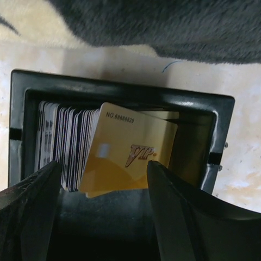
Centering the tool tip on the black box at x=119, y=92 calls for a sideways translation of 0.9 centimetres to the right.
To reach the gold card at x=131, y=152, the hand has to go right.
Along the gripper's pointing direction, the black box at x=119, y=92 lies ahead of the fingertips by 1.6 centimetres.
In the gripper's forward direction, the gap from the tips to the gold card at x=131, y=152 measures 1.0 centimetres.
